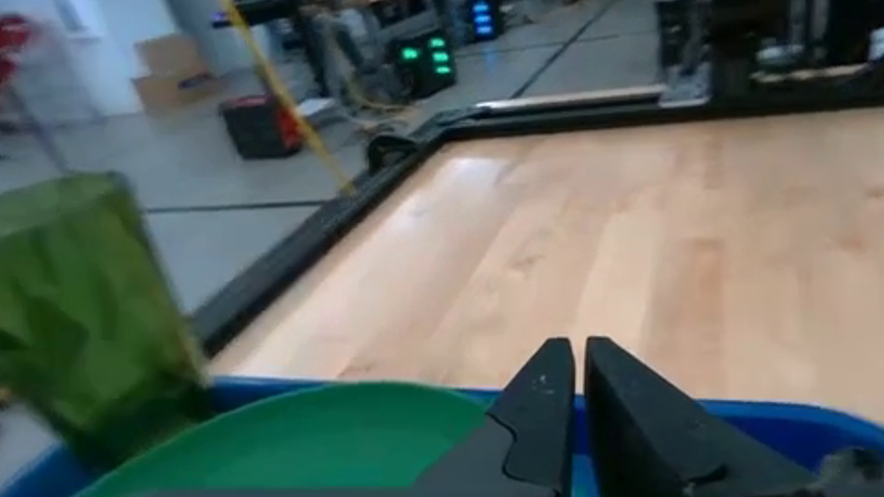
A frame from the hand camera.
Input: would 3 inches of forward travel leave the gripper short of the olive-green cup
(yes/no)
Output: Yes.
Input: Do you need to move left to be aligned with the olive-green cup? (yes/no)
Output: Yes.
